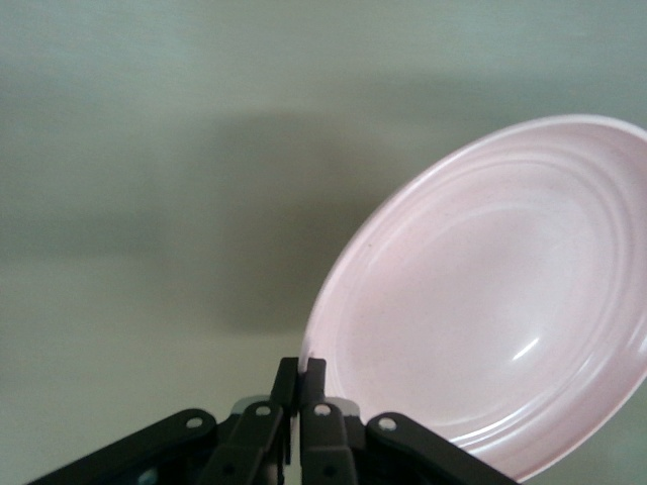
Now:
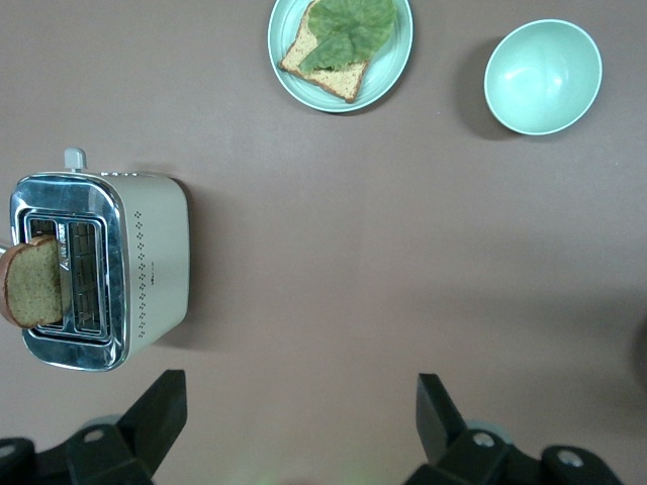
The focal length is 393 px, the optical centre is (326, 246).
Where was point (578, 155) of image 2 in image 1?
[519, 19]
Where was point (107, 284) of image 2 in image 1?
out of view
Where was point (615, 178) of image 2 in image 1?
[572, 61]
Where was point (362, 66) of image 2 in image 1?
out of view
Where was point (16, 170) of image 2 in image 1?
out of view
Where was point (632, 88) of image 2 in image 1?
out of view
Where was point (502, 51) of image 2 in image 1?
out of view
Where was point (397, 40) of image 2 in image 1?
out of view
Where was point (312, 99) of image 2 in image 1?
out of view
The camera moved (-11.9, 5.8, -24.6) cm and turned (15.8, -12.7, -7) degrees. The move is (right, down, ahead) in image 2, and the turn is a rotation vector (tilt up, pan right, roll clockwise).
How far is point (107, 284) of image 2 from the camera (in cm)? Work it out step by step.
In image 1: out of view, so can't triangulate
Estimated depth ≈ 47.1 cm
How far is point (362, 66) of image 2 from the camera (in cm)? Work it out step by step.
In image 1: out of view, so can't triangulate
Estimated depth ≈ 53.2 cm
